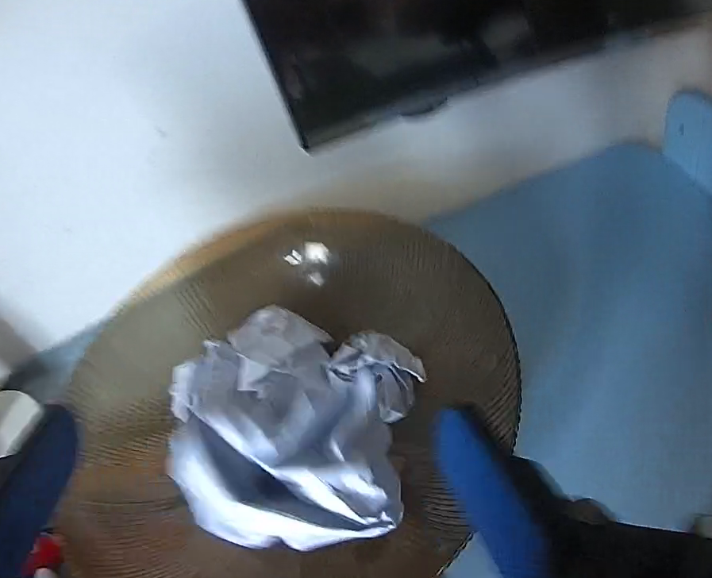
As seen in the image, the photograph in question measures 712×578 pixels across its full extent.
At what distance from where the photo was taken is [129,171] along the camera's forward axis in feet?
1.01

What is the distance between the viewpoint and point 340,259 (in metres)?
0.32

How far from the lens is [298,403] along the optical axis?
9.52 inches

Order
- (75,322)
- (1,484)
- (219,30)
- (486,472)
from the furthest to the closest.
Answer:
1. (75,322)
2. (219,30)
3. (486,472)
4. (1,484)

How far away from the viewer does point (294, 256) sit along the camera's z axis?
333mm

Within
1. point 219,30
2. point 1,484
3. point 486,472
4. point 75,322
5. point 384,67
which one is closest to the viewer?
point 1,484

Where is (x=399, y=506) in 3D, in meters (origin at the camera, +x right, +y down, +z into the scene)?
(0.024, 0.100, 0.211)

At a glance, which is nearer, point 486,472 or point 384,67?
point 486,472

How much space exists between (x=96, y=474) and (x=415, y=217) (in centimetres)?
31.5

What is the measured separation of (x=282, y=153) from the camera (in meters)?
0.34

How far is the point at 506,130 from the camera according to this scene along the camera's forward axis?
38.3 cm

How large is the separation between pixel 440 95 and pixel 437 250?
92 millimetres

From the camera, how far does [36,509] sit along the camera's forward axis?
7.2 cm

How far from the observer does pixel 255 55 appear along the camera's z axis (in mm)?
283

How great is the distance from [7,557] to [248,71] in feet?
0.98

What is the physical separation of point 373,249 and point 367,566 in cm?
18.8

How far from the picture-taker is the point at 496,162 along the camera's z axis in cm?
40.1

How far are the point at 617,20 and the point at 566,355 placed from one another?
0.684 ft

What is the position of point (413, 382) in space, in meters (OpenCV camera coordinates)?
(0.034, 0.052, 0.272)

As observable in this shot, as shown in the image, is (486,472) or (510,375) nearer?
(486,472)

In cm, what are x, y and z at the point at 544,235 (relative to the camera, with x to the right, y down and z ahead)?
(15.3, -4.1, 37.4)

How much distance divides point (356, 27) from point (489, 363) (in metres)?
0.17

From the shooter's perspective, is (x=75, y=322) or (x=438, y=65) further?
(x=75, y=322)
